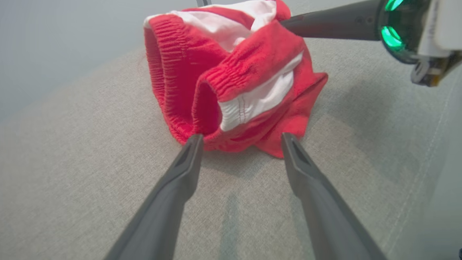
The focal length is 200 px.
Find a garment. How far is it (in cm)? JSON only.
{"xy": [233, 76], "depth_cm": 11.1}
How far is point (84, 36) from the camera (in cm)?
52.5
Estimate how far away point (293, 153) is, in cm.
8.8
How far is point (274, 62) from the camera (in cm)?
12.4
